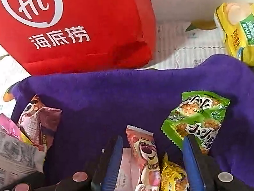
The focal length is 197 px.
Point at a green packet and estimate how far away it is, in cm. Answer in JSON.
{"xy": [197, 118], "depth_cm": 18.6}
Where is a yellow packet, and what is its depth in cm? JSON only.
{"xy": [177, 188], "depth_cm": 14.4}
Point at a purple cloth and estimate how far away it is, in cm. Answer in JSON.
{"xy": [133, 96], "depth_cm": 25.2}
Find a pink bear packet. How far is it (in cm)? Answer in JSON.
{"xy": [145, 175], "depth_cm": 17.1}
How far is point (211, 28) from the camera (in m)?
0.312
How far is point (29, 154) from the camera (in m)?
0.159
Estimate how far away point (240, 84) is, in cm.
20.4
